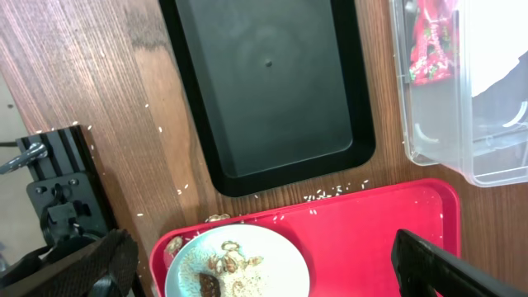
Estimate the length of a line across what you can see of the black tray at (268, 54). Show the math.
True size ≈ 21.0 cm
Edges: (188, 101), (362, 57)
Apparent size = √((362 − 188)² + (101 − 57)²) = 179 px
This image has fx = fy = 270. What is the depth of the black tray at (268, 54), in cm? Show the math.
Depth = focal length × true size ÷ apparent size = 270 × 21.0 ÷ 179 = 31.7 cm
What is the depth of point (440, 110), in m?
0.288
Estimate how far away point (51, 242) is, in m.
0.312
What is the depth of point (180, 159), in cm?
32.6
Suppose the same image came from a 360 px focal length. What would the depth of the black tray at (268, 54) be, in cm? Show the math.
Depth = focal length × true size ÷ apparent size = 360 × 21.0 ÷ 179 = 42.2 cm
